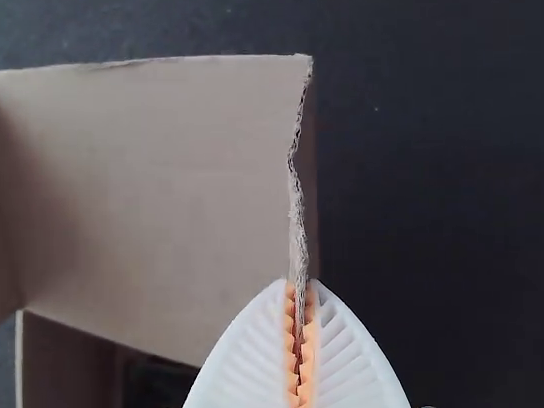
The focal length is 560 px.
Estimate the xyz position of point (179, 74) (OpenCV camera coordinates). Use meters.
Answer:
(-0.034, -0.047, 0.192)

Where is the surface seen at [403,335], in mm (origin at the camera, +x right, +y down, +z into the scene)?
(69, 69, 277)

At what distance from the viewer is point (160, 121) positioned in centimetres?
19.9

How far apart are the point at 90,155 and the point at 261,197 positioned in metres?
0.077

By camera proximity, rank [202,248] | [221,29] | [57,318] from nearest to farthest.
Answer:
[202,248], [57,318], [221,29]

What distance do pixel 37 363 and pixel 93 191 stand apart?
12.5 cm

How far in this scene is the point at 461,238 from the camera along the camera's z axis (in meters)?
0.272

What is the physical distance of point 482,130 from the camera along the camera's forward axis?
0.275 metres

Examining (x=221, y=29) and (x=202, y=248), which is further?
(x=221, y=29)

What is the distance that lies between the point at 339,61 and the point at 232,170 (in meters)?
0.145

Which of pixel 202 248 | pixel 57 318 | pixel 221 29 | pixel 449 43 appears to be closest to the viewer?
pixel 202 248

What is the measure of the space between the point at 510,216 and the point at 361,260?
8.4 centimetres

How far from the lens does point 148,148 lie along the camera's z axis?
0.668ft

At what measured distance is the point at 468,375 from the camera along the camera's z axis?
0.261m

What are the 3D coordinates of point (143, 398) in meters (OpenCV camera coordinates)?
(-0.077, 0.115, 0.300)

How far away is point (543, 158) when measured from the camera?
0.261 meters

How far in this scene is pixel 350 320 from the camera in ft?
0.430

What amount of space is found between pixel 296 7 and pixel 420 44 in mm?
82

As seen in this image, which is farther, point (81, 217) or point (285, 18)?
point (285, 18)

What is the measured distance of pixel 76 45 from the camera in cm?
38.5

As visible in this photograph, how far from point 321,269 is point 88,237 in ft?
0.425

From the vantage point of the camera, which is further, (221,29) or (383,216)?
(221,29)

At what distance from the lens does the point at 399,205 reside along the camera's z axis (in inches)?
11.28
